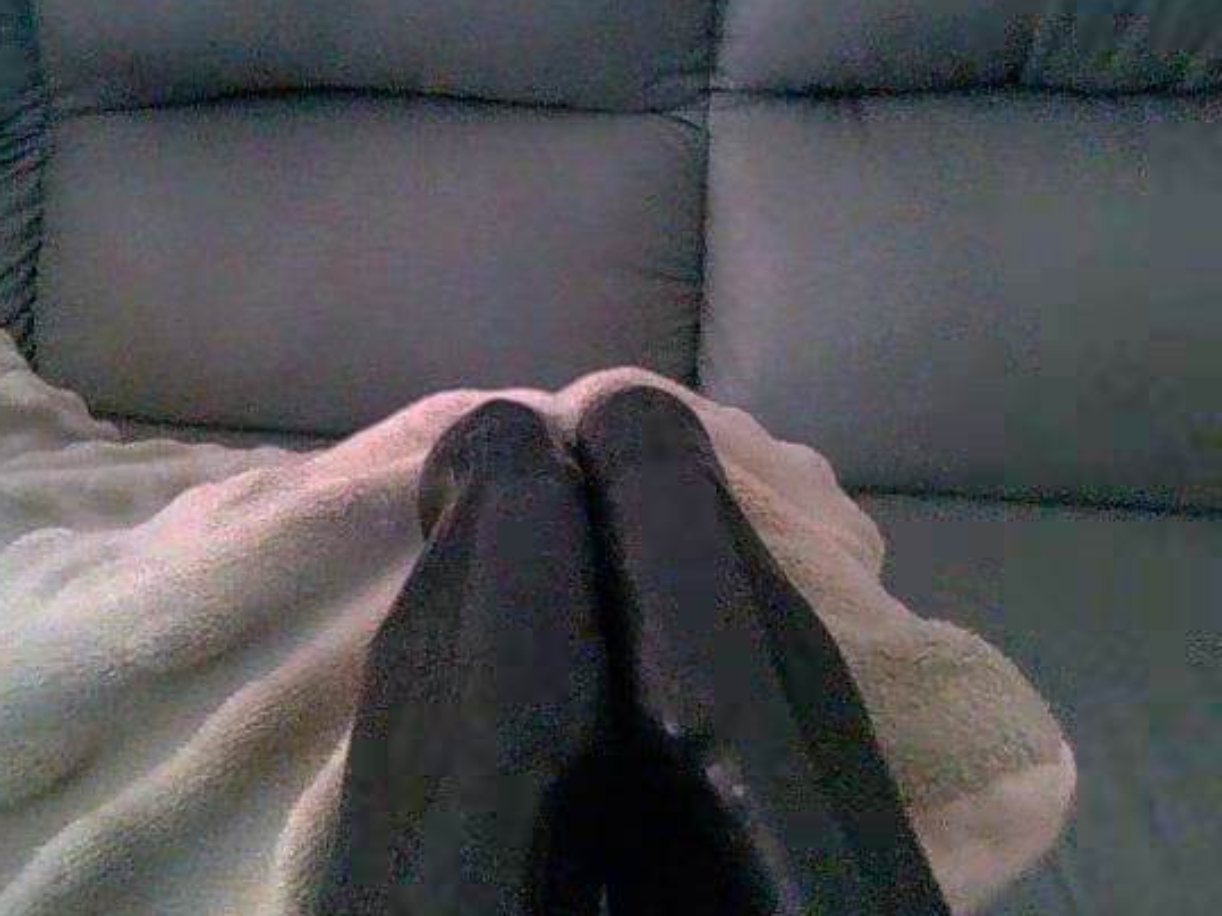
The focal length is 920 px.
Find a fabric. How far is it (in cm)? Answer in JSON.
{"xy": [962, 298], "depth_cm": 61.1}
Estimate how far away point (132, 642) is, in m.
0.097
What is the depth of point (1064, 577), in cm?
56.0
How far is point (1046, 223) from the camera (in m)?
0.603
